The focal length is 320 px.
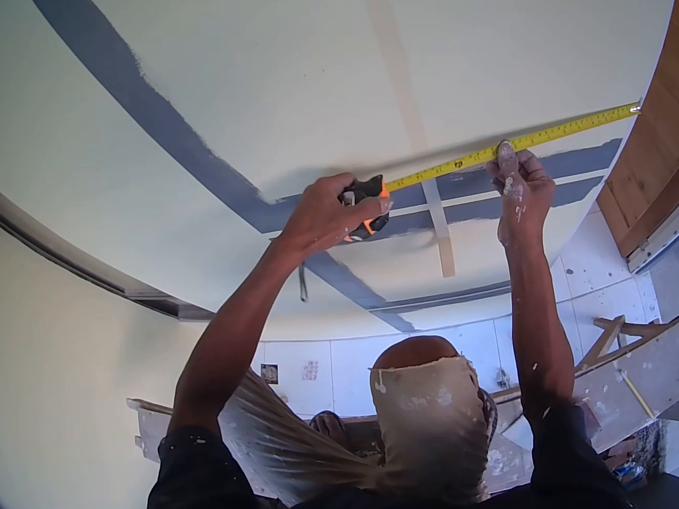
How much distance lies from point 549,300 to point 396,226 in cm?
31.6

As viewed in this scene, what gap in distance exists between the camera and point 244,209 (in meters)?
0.521

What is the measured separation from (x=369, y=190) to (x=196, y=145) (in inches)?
9.38

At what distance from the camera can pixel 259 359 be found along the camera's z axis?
2058mm

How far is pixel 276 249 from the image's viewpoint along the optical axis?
14.02 inches

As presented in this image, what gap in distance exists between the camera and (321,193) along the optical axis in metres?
0.360

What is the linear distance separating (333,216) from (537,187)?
0.807 feet

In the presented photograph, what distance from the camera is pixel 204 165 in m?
0.410

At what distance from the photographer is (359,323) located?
1.939 m

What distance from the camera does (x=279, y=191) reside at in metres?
0.478

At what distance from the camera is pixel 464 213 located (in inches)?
20.74

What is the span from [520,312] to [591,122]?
0.272m

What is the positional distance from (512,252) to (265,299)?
0.957 feet

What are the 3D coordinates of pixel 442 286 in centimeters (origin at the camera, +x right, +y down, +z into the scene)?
(33.8, 11.4, 102.2)

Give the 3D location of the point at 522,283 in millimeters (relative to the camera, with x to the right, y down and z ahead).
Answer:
(215, 42, 335)

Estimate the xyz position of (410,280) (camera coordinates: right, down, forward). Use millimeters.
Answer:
(213, 81, 946)

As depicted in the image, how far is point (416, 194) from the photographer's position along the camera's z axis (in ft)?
1.563

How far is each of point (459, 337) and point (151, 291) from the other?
1560mm
